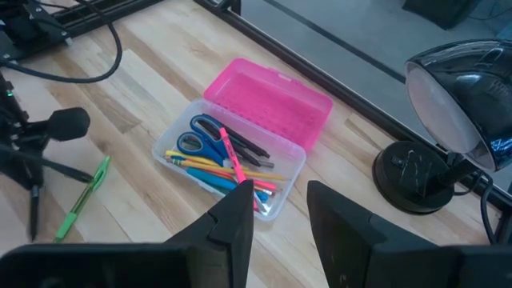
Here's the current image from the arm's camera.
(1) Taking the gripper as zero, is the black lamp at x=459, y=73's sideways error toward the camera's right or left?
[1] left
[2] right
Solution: 2
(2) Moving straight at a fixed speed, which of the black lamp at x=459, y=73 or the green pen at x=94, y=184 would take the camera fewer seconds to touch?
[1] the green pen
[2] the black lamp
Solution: 2
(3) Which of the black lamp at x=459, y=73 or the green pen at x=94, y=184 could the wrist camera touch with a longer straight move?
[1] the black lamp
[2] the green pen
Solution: 2
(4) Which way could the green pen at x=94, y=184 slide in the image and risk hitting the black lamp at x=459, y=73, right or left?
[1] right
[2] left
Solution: 1
